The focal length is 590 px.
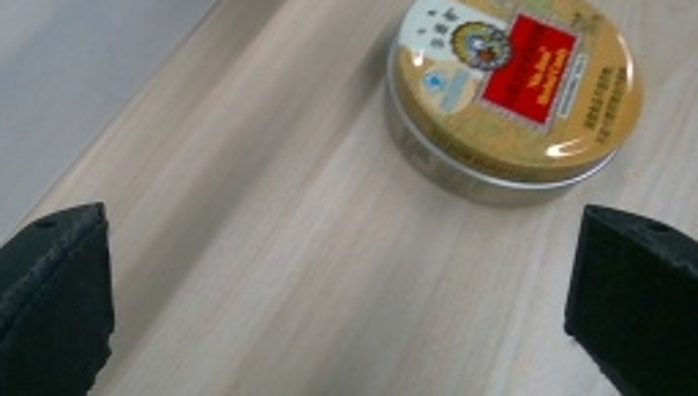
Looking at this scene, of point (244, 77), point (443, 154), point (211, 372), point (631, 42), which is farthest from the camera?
point (631, 42)

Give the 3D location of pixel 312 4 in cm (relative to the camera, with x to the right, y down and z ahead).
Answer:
(-1.3, -6.7, 20.5)

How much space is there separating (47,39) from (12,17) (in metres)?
0.019

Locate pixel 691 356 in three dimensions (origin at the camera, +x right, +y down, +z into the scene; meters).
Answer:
(0.041, 0.019, 0.076)

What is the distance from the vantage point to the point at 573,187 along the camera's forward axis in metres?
0.185

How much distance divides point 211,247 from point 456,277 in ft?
0.223

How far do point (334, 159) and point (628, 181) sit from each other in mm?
90

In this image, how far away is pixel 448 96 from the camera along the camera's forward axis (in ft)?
0.536

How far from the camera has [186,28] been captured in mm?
192

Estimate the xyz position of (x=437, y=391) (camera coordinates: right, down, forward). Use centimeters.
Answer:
(2.2, 4.9, 15.2)

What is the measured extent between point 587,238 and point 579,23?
11.1 centimetres

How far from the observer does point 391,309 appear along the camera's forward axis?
0.160 metres

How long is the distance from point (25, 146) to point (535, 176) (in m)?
0.143

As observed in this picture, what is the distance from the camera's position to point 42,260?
72 millimetres

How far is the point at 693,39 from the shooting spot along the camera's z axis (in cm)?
22.0

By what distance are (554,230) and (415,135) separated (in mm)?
50

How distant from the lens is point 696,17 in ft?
0.741

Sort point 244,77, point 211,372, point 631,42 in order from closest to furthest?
point 211,372 < point 244,77 < point 631,42

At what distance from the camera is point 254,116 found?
181 millimetres

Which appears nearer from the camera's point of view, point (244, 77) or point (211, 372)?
point (211, 372)

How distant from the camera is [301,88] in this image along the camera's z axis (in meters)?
0.188

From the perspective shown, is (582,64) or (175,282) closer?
(175,282)
